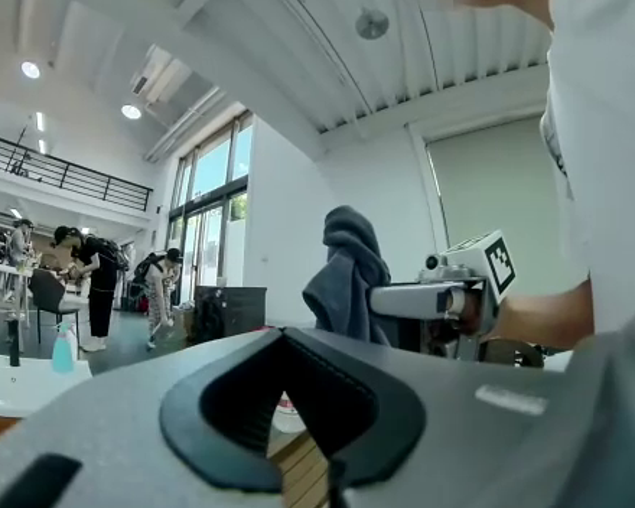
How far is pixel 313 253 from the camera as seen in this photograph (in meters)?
2.45

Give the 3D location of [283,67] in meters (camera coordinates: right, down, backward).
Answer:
(-0.224, -1.564, -1.420)

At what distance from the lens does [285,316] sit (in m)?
2.57

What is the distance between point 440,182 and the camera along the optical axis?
6.548 ft

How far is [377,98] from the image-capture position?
1877mm

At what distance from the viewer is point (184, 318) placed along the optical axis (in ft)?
8.34

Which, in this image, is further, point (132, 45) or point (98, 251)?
point (132, 45)

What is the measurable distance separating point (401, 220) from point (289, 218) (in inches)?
51.97

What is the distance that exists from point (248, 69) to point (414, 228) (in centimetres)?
199.9

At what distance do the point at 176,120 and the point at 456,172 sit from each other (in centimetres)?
620.2

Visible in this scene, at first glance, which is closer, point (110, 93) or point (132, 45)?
point (132, 45)

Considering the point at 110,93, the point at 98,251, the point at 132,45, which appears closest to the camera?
the point at 98,251

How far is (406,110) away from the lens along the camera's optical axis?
1.93 metres

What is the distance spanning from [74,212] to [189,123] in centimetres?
388.4

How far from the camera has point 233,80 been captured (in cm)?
127.2

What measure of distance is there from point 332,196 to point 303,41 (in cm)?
154.5

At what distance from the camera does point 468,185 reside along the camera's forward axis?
74.08 inches

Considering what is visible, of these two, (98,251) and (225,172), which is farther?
(225,172)

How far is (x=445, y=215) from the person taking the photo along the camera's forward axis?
1963 millimetres

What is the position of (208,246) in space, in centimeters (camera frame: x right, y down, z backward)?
(-214.2, -12.3, -395.0)

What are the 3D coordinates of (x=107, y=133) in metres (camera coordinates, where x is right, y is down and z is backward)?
(-5.708, -3.247, -3.696)

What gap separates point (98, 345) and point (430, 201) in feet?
12.13

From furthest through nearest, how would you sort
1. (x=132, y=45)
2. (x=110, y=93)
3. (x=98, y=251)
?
1. (x=110, y=93)
2. (x=132, y=45)
3. (x=98, y=251)
